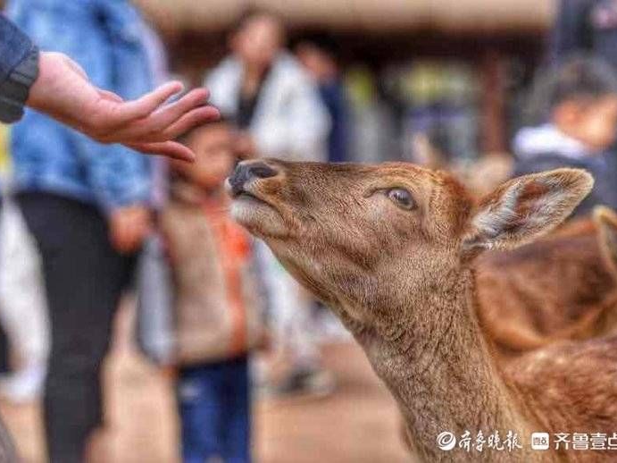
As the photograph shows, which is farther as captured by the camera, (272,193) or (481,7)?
(481,7)

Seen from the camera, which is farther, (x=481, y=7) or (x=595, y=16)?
(x=481, y=7)

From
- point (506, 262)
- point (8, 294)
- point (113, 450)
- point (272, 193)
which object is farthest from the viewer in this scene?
point (8, 294)

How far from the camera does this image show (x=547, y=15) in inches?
383

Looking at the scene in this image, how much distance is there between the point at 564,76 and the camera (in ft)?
15.3

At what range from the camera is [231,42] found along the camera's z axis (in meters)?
7.43

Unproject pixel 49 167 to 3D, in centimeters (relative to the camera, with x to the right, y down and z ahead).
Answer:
(-77, -19, 453)

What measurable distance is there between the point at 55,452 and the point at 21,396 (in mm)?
3099

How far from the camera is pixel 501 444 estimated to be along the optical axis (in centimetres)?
283

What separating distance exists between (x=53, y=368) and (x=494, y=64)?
8.19 m

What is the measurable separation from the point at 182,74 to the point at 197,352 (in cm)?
358

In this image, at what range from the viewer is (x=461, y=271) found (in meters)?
2.91

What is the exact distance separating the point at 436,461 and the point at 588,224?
1688mm

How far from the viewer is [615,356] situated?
10.2 ft

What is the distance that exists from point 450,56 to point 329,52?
3695 mm

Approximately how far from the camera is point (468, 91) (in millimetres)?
13191

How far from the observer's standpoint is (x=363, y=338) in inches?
115

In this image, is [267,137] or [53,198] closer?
[53,198]

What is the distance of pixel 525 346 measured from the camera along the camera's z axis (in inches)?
150

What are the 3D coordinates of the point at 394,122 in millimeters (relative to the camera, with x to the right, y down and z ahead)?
(749, -955, 13357)

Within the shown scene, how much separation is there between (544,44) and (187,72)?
10.7 feet

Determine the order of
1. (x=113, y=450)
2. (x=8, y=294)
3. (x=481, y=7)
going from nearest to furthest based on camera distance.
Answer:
1. (x=113, y=450)
2. (x=8, y=294)
3. (x=481, y=7)

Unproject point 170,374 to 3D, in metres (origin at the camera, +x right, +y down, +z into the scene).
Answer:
(-0.45, 0.47, 5.00)
